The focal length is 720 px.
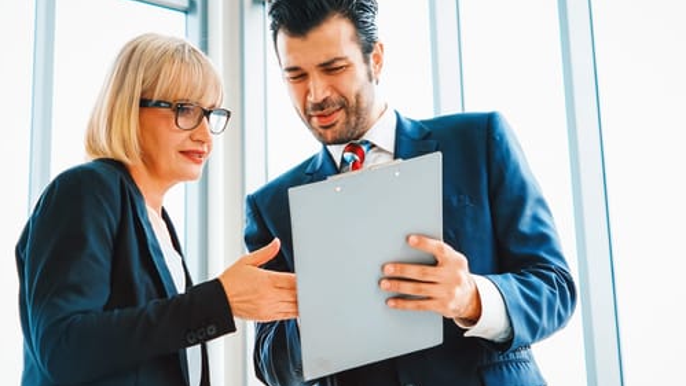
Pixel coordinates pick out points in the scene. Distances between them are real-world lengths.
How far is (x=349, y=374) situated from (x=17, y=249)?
0.69 metres

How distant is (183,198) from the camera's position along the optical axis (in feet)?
13.5

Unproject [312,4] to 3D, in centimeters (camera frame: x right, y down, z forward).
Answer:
(-7, -42, 163)

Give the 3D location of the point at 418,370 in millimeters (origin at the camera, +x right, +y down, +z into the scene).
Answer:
(137, 320, 1305)

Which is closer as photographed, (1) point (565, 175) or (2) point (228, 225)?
(1) point (565, 175)

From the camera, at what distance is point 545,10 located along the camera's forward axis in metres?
2.38

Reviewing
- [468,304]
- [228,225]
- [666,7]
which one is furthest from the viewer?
[228,225]

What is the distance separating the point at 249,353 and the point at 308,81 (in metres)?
2.44

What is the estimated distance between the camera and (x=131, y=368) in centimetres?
129

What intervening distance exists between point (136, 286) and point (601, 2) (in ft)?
5.35

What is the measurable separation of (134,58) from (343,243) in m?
0.71

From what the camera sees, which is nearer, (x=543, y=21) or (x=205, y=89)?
(x=205, y=89)

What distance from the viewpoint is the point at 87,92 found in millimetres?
3833

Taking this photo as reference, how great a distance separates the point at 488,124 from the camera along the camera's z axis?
1.46m

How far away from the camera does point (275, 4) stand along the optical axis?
5.56ft

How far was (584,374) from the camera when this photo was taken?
2144 millimetres

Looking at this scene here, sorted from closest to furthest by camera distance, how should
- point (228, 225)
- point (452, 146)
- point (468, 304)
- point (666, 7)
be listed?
point (468, 304) < point (452, 146) < point (666, 7) < point (228, 225)

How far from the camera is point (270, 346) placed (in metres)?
1.48

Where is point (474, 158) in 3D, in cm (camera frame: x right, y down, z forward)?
(26, -7, 143)

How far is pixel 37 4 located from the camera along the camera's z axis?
3722mm

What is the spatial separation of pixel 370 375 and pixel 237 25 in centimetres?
321

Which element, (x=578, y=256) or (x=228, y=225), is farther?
(x=228, y=225)

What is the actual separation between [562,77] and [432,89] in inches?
24.1
